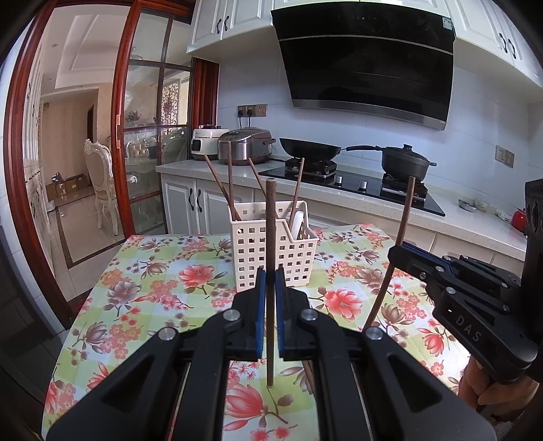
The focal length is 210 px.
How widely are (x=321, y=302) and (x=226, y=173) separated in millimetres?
759

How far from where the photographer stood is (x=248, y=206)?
0.384 meters

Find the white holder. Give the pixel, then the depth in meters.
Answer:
(253,255), 0.339 meters

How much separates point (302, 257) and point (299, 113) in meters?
1.166

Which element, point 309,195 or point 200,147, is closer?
point 309,195

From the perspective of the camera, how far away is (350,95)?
0.915 meters

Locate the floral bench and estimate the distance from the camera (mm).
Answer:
(153, 271), 403 mm

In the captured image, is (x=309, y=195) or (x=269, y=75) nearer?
(x=309, y=195)

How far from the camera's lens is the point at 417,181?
2.388 ft

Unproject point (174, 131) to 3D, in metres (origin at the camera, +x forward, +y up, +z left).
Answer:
(1.423, 0.728, 0.765)

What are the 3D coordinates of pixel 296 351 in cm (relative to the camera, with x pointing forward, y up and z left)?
(6.7, -4.8, -1.0)

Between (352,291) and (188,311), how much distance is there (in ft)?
1.029

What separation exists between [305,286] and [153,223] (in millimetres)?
1465

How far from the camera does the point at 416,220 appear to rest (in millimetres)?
570

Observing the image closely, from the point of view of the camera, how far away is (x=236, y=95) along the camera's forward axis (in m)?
1.404

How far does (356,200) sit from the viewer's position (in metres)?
0.662

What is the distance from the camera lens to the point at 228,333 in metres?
0.074

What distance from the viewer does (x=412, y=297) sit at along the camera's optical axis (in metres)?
0.352

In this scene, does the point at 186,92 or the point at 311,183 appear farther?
the point at 186,92
